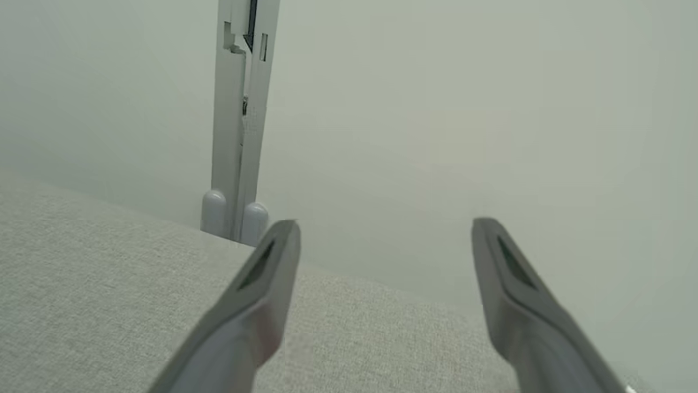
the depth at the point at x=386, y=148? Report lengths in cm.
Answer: 62.1 centimeters
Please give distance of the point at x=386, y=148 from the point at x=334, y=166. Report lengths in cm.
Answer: 8.3 centimeters
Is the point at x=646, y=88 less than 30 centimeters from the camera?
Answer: no
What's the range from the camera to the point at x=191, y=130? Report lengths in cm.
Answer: 68.0 centimeters
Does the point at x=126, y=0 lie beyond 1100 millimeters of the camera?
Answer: no
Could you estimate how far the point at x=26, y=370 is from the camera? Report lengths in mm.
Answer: 256 millimeters
